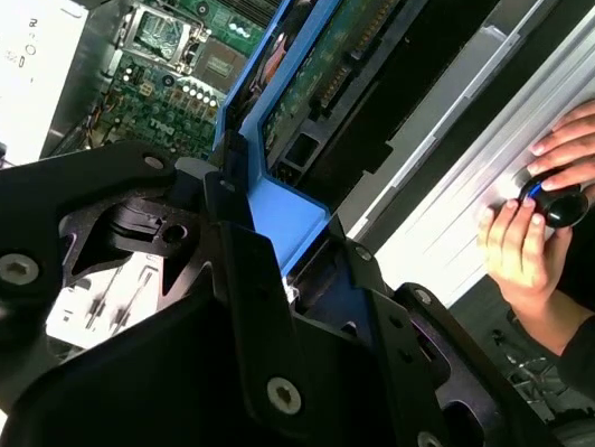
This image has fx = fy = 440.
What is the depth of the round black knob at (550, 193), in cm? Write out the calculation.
Actual span: about 6.6 cm
Edge pixels: (532, 178), (580, 220)
Span in the image = sqrt((580 - 532)^2 + (220 - 178)^2) = 64 px
Distance from the camera = focal length * actual span / span in the image = 440 * 6.6 / 64 = 45.4 cm
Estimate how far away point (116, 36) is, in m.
0.397
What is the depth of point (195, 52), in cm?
42.0
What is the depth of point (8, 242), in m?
0.071
